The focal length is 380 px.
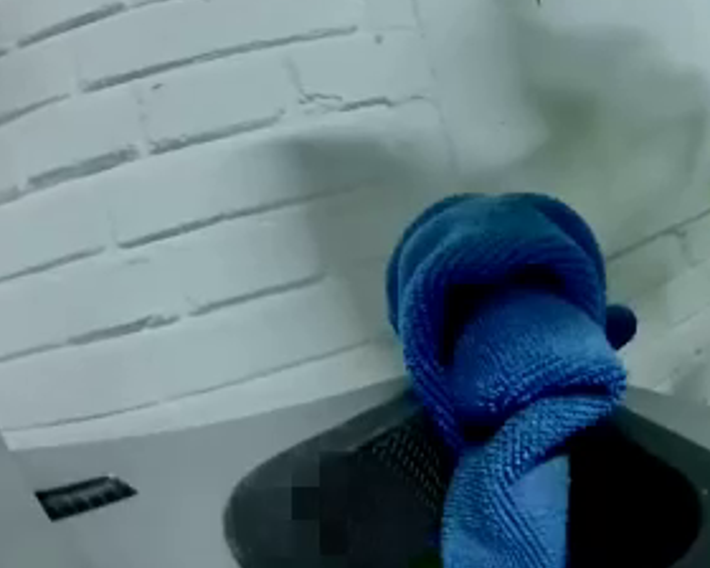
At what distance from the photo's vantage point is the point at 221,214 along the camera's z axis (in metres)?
0.334

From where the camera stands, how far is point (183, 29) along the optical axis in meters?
0.298

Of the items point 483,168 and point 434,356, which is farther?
point 483,168

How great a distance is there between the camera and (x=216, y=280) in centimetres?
34.6

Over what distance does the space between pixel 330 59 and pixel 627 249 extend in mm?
363

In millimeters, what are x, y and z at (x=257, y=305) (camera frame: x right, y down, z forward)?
(-83, 19, 351)

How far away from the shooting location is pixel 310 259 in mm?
343

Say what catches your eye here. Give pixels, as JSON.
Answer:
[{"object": "bunched blue cloth", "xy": [500, 333]}]

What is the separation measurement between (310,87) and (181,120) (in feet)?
0.371

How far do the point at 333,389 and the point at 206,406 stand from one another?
4.58 inches

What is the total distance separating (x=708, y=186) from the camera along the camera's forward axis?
1.075 ft

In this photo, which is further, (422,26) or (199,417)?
(199,417)

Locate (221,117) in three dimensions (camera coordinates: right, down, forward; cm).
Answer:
(-11.8, -13.1, 31.6)

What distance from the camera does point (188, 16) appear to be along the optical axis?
296 millimetres

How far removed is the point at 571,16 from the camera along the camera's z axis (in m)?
0.284

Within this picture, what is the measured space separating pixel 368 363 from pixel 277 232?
14.0 cm

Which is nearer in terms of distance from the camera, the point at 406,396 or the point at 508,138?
the point at 406,396

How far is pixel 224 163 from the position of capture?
0.324 metres
